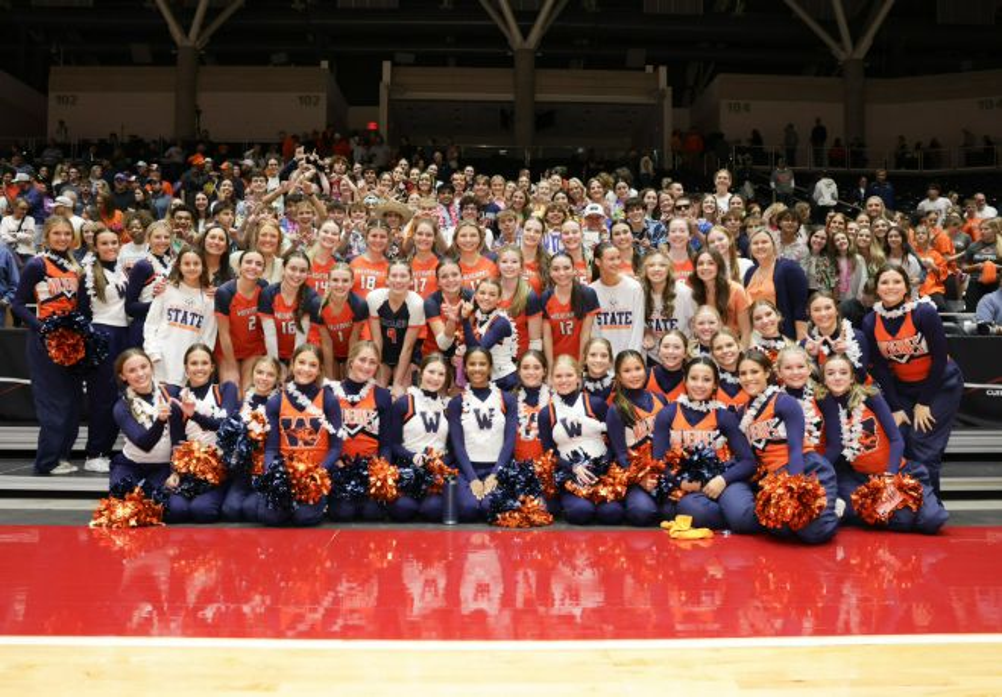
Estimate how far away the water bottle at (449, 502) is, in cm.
556.6
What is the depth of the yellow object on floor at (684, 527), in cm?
523.8
